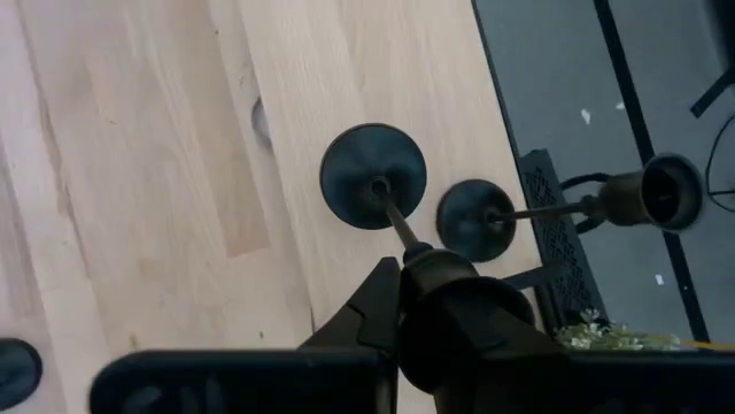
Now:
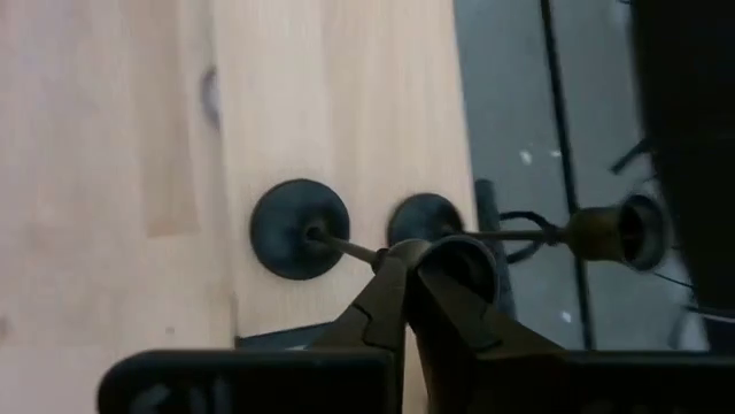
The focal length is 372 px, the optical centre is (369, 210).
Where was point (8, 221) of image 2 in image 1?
[122, 258]
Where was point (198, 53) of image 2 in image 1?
[244, 86]
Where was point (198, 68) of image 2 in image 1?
[247, 99]
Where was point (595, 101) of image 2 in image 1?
[659, 39]
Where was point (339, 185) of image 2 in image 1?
hidden
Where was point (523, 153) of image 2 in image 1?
[582, 112]
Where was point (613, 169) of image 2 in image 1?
[693, 110]
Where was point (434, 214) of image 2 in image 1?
[480, 197]
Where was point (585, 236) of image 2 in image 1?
[613, 204]
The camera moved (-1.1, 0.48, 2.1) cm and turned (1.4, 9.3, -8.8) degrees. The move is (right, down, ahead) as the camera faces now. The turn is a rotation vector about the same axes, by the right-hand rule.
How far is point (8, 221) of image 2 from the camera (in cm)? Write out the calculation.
Match in image 1: (122, 258)
Lens distortion: small
With the camera's turn undone = (122, 258) rotated by (-1.4, -9.3, 8.8) degrees = (17, 226)
Parallax in x = 17 - 8 = 9 px, too small to triangulate
Depth ≈ 32.4 cm
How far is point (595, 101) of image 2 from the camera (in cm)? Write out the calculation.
Match in image 1: (659, 39)
Lens distortion: small
With the camera's turn undone = (659, 39) rotated by (-1.4, -9.3, 8.8) degrees = (589, 104)
Parallax in x = 589 - 595 = -6 px, too small to triangulate
Depth ≈ 178.5 cm
